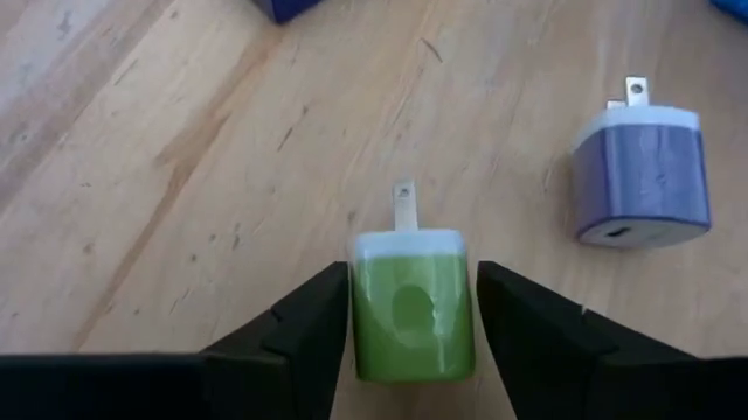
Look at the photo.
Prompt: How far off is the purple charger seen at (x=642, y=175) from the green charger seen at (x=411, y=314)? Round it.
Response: 7 centimeters

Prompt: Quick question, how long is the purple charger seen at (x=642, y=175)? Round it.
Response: 5 centimeters

